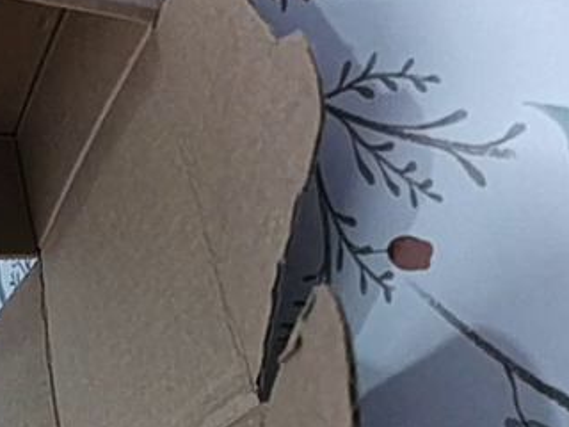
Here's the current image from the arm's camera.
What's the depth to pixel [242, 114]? 10.7 cm.
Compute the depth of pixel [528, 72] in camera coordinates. 7.7 cm.
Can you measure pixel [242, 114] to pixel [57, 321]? 10.5 cm.
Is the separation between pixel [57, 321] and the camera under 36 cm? Yes.
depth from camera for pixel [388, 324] 9.4 cm.
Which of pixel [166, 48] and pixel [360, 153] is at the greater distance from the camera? Pixel [166, 48].
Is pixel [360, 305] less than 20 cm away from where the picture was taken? Yes.
